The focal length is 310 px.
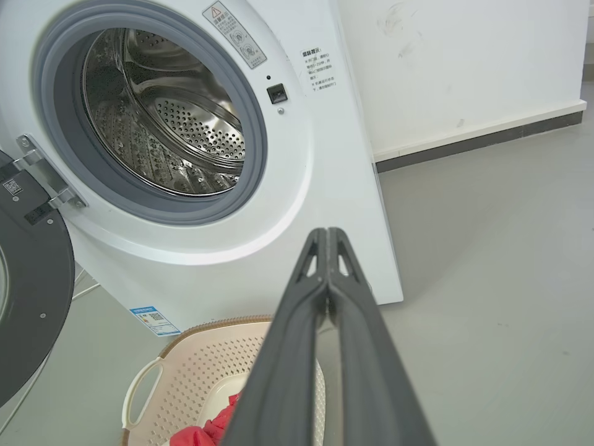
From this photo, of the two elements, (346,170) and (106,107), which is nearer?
(346,170)

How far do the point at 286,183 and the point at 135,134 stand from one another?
534 millimetres

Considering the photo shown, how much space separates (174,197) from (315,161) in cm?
32.1

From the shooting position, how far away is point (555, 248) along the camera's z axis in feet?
2.012

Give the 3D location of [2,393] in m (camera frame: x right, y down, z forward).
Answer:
(-0.450, 0.260, 0.477)

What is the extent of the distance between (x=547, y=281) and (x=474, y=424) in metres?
0.320

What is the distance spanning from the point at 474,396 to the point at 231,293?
482 millimetres

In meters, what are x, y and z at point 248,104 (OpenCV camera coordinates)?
(-0.066, -0.162, 0.423)

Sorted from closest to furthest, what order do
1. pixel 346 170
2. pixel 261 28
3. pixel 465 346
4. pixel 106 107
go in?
1. pixel 261 28
2. pixel 346 170
3. pixel 465 346
4. pixel 106 107

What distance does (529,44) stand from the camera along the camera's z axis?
0.799m

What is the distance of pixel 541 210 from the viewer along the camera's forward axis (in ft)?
2.300

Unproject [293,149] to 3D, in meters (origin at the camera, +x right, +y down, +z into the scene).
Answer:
(-0.005, -0.109, 0.456)

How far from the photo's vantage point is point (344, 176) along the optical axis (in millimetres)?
453

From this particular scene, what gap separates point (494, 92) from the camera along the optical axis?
0.886 metres

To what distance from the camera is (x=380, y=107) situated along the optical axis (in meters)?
0.962

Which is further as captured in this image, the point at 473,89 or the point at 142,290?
the point at 473,89

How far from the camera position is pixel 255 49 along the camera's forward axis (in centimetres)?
38.1

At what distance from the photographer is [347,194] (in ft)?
1.550

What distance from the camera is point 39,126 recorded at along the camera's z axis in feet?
1.605

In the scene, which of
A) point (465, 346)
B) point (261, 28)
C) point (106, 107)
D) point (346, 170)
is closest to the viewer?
point (261, 28)

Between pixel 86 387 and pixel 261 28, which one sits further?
pixel 86 387

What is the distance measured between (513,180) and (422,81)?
1.306 feet

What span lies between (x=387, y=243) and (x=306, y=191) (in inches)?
6.80
